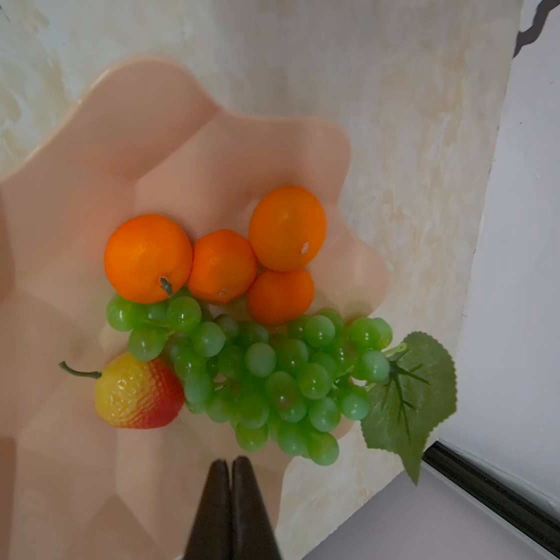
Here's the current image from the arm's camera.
For the small round orange tangerine seen at (225,261) to get to the fruit bowl seen at (42,492), it must be dragged across the image to the left.
The way the strawberry seen at (139,390) must go, vertically in the frame, to land at the fruit bowl seen at (42,492) is down.
The strawberry seen at (139,390) sits, compared with the small round orange tangerine seen at (225,261), to the left in the photo.
The side of the image the small orange fruit seen at (289,219) must move toward to reach the fruit bowl seen at (42,492) is the left.
the on-screen vertical direction for getting the strawberry seen at (139,390) to the small orange fruit seen at (289,219) is up
